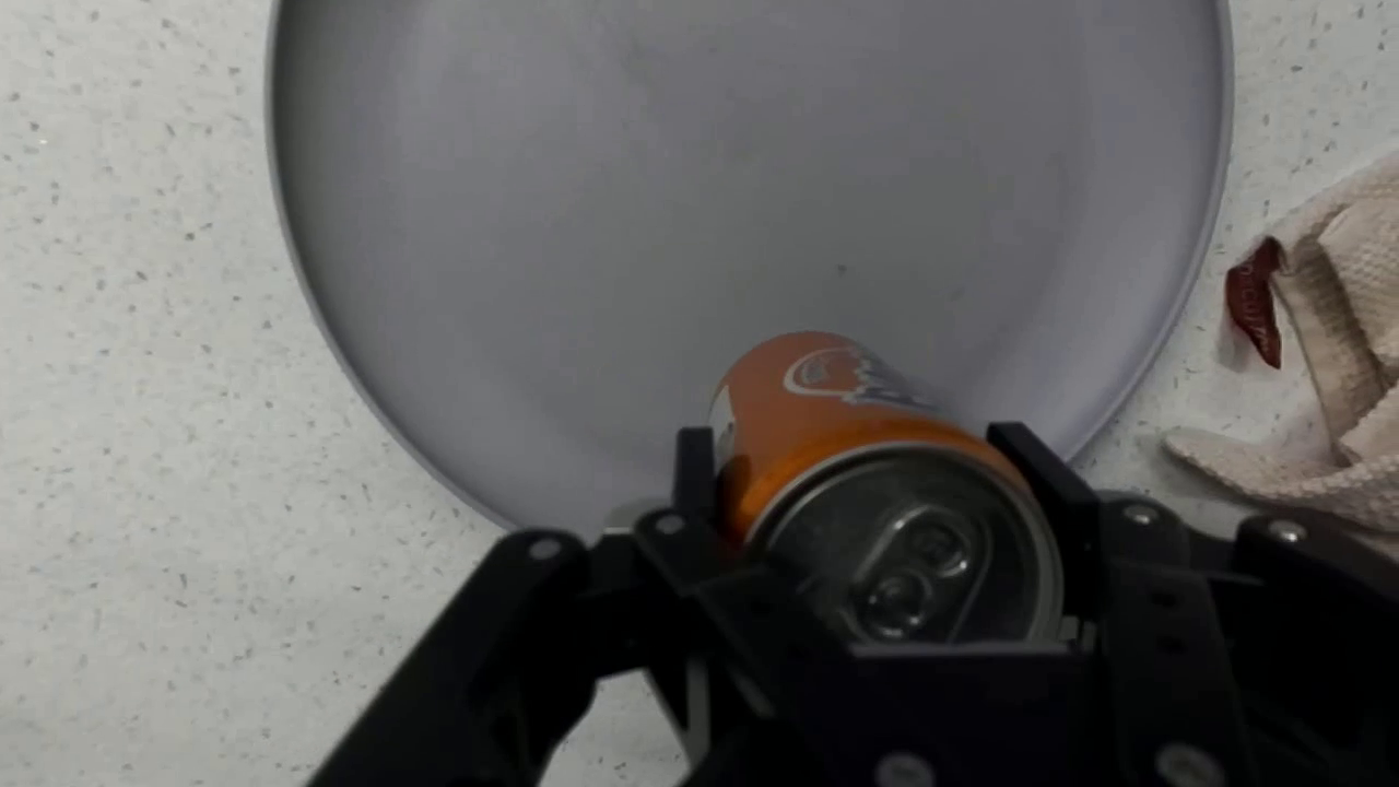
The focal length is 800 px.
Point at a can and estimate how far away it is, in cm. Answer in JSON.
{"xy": [877, 501], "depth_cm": 13.5}
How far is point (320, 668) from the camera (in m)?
0.273
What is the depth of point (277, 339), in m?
0.247
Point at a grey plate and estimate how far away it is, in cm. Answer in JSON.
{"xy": [609, 187], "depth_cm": 23.7}
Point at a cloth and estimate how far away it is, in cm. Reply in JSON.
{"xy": [1338, 236], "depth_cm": 22.9}
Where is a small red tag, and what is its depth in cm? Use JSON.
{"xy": [1246, 280], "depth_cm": 24.3}
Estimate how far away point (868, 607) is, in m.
0.138
